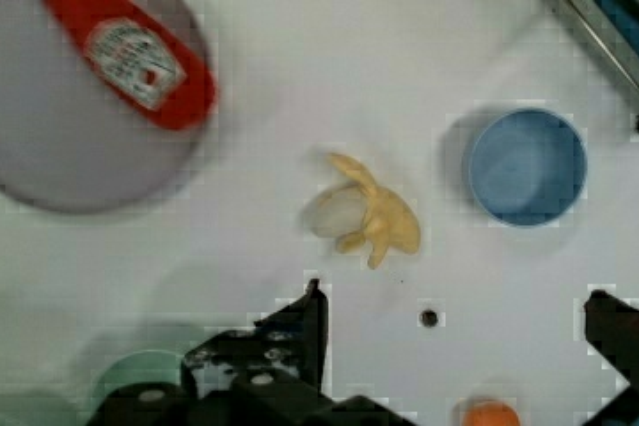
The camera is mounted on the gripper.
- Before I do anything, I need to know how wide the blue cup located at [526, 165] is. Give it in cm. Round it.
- 11 cm.
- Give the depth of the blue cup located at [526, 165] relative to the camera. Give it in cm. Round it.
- 52 cm.
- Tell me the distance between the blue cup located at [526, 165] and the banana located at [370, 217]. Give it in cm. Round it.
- 16 cm.
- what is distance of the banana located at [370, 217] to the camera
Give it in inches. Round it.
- 21 in.
